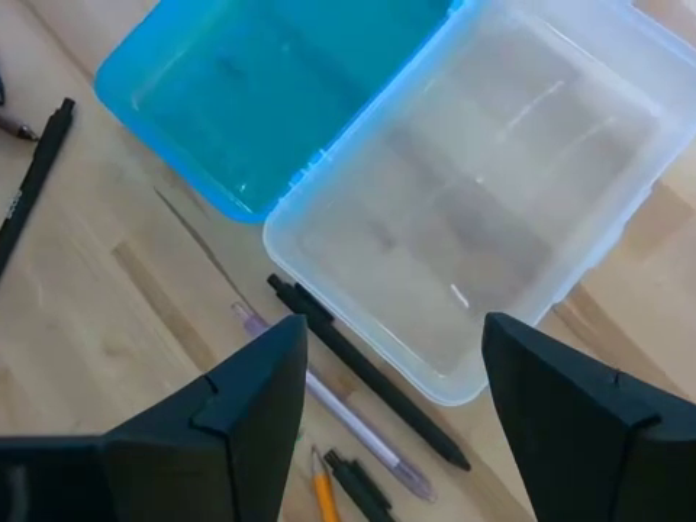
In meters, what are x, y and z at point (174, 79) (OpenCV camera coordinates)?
(-0.105, -0.110, 0.287)

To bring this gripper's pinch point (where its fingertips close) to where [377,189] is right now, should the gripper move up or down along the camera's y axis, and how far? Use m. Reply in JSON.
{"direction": "up", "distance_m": 0.059}

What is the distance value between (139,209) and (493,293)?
0.209m

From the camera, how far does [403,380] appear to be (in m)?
0.248

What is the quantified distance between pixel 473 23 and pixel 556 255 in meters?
0.145

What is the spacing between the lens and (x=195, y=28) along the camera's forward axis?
0.292 metres

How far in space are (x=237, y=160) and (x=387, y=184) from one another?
88mm

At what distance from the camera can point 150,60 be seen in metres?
0.288

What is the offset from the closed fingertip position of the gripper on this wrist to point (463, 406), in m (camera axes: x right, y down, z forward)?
(0.046, 0.057, 0.134)

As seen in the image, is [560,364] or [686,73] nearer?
[560,364]

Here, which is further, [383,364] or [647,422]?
[383,364]

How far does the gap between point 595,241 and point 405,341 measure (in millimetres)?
115

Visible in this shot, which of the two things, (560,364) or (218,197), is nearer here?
(560,364)

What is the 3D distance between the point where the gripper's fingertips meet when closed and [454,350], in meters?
0.148

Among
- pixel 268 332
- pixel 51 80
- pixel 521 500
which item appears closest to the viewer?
pixel 268 332

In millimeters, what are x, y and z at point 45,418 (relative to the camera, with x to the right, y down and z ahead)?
(-169, 88, 268)

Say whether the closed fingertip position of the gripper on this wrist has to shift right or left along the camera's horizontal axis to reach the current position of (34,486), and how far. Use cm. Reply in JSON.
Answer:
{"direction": "left", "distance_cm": 3.6}

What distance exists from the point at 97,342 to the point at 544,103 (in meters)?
0.288

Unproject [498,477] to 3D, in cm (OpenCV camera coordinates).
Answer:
(7.6, 11.0, 23.5)

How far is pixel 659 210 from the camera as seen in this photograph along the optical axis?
247mm

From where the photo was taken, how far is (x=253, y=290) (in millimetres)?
265

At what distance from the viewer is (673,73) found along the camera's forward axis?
0.844 feet

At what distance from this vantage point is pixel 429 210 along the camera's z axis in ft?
0.854

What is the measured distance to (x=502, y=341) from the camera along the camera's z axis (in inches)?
3.75

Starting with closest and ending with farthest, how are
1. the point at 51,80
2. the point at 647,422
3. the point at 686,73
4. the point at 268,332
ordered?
1. the point at 647,422
2. the point at 268,332
3. the point at 686,73
4. the point at 51,80

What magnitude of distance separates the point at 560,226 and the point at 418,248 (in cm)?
7.8

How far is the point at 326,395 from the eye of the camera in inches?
9.78
